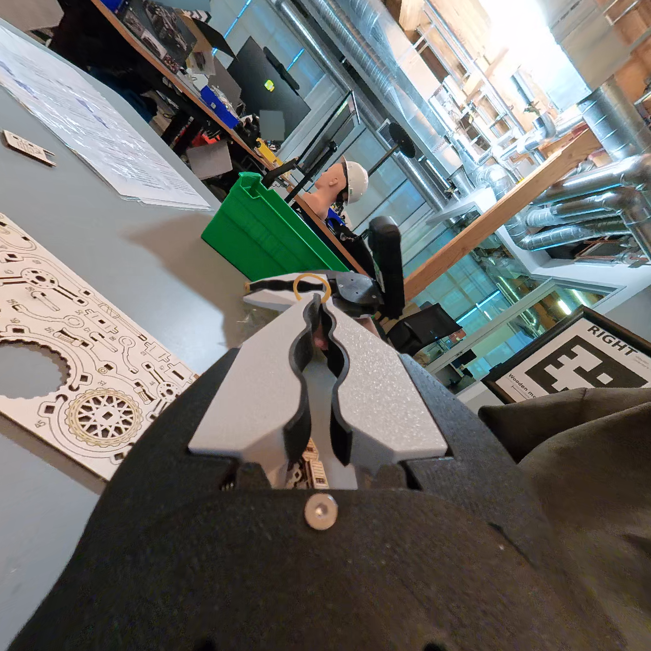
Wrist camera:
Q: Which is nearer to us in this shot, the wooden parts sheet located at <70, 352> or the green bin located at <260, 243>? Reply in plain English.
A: From the camera's viewpoint, the closer of the wooden parts sheet located at <70, 352> and the green bin located at <260, 243> is the wooden parts sheet.
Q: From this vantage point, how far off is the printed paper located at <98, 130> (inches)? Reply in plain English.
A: From the lens, the printed paper located at <98, 130> is about 14.1 inches away.
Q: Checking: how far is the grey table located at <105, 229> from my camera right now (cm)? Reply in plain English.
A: From where the picture was taken, the grey table located at <105, 229> is about 24.1 centimeters away.
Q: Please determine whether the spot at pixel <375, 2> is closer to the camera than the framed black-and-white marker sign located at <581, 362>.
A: No
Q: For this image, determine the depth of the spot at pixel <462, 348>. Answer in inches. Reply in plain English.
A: In camera coordinates, the spot at pixel <462, 348> has a depth of 147.7 inches.
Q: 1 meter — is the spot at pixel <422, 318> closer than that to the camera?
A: No
